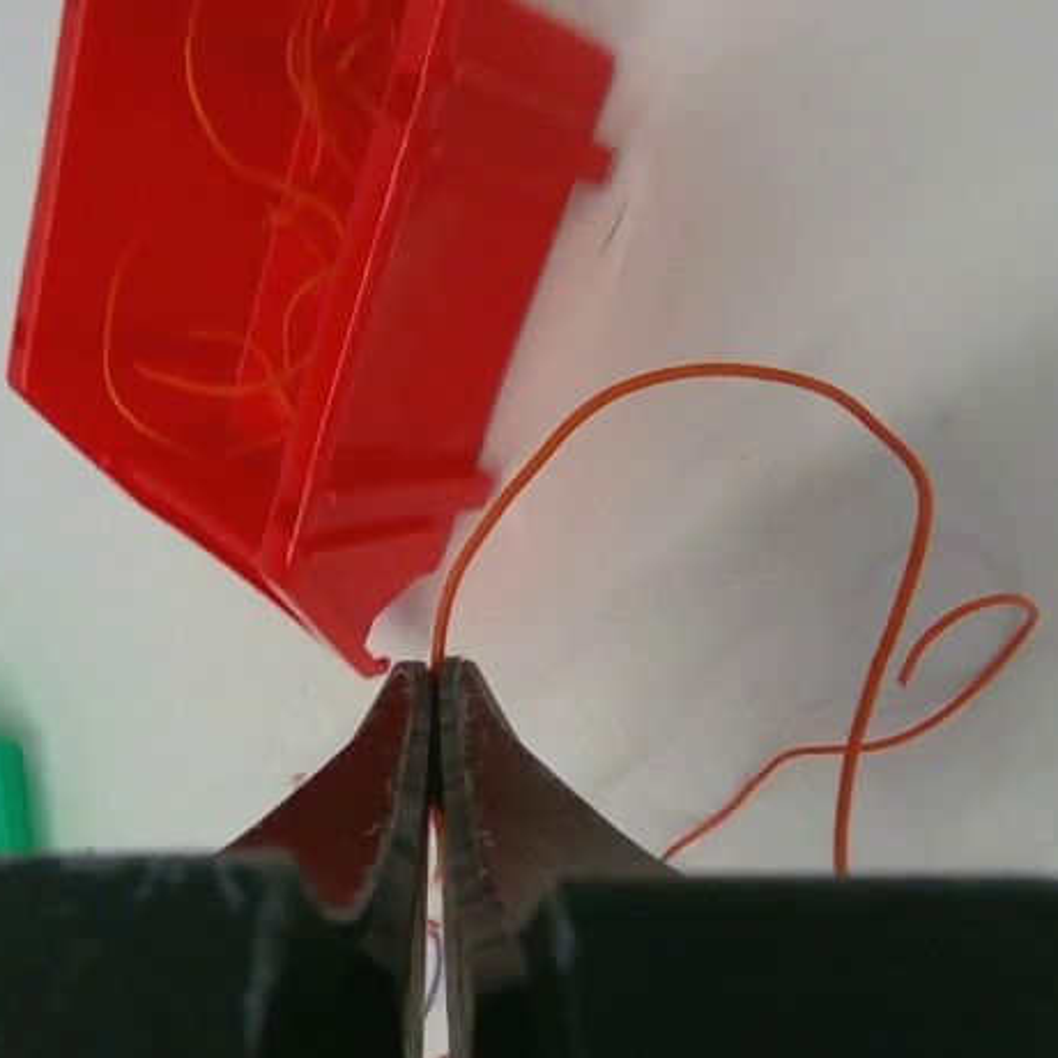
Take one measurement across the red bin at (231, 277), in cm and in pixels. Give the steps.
Physical size ≈ 13.3 cm
Edge pixels: (39, 182), (507, 363)
Size in pixels = √((507 − 39)² + (363 − 182)²) = 502 px
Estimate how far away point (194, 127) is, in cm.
27.1
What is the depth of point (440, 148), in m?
0.196
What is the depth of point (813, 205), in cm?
22.0
